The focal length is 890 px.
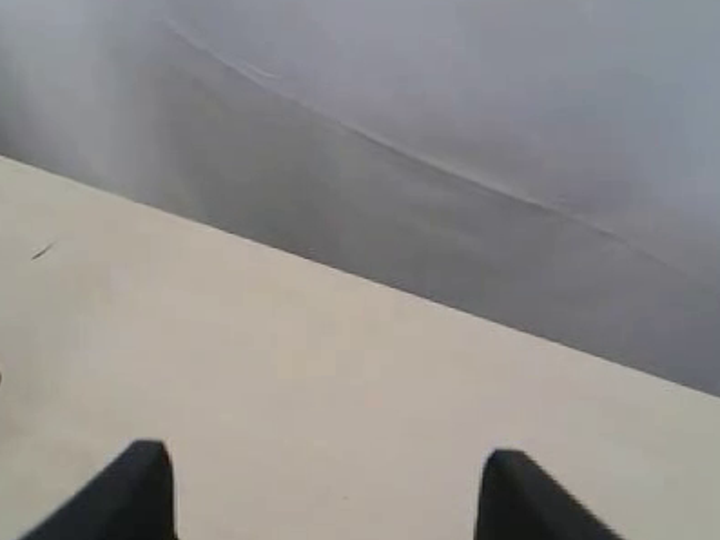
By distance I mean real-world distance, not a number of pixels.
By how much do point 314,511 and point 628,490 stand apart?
17.5 centimetres

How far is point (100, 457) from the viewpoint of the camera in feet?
1.511

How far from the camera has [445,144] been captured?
848 mm

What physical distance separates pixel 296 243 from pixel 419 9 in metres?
0.330

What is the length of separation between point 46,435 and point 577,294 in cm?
57.8

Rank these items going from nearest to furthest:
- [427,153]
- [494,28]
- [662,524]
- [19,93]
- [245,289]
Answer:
[662,524] → [245,289] → [494,28] → [427,153] → [19,93]

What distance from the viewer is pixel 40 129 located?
1.041 meters

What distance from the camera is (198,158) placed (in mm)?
985

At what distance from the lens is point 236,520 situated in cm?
44.6

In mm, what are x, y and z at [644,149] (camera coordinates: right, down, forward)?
(238, -101, 772)

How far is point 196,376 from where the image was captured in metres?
0.510

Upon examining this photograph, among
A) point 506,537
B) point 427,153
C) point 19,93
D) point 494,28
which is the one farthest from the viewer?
point 19,93

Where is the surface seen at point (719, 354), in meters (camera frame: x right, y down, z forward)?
(0.338, 0.080, 0.872)

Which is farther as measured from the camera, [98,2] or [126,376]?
[98,2]

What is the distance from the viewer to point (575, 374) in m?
0.560

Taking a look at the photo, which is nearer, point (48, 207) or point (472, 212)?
point (48, 207)

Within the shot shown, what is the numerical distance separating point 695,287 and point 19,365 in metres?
0.602

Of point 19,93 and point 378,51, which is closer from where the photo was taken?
point 378,51

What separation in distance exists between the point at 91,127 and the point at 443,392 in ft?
2.118

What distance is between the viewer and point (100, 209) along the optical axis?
1.983 feet

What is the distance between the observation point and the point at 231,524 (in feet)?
1.456

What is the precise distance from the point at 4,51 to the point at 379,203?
45.6 centimetres

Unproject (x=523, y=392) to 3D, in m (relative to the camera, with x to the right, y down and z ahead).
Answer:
(0.097, 0.073, 0.542)
